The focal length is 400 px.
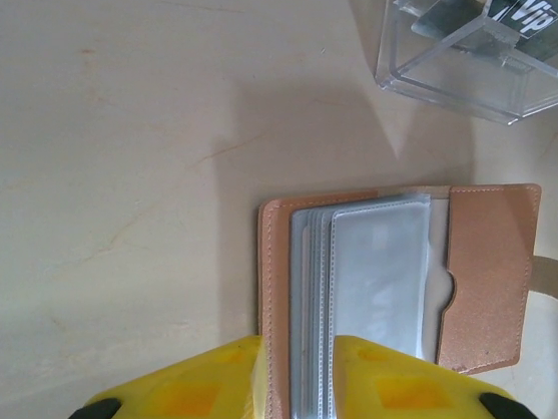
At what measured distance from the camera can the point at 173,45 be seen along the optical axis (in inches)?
4.80

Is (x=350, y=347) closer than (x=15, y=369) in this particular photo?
Yes

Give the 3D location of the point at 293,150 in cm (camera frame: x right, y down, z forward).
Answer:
(0.5, -2.2, 15.0)

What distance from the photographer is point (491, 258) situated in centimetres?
19.7

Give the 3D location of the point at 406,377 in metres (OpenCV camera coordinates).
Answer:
(0.023, 0.030, 0.070)

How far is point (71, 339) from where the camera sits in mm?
121

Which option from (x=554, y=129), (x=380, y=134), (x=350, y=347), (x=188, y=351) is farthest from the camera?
(x=554, y=129)

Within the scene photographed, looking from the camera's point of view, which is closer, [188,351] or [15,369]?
[15,369]

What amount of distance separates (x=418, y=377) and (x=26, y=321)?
4.22 inches

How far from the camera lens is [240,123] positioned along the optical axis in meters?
0.137

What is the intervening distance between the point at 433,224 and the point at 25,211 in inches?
6.36

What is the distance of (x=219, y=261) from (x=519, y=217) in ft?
0.516

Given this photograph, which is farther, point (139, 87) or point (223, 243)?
point (223, 243)

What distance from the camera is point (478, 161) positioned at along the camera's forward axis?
0.208m

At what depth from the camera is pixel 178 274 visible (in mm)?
135

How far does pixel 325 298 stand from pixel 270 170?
0.053 meters

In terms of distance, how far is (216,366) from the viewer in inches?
2.97

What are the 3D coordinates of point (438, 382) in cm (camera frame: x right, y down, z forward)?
(2.8, 3.0, 6.7)

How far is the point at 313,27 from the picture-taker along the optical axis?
0.475 feet

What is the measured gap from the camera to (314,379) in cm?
15.7

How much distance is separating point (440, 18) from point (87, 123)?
14.4 centimetres

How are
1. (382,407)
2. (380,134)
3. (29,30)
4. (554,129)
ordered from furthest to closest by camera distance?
(554,129)
(380,134)
(29,30)
(382,407)

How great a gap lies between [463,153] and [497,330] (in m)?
0.097
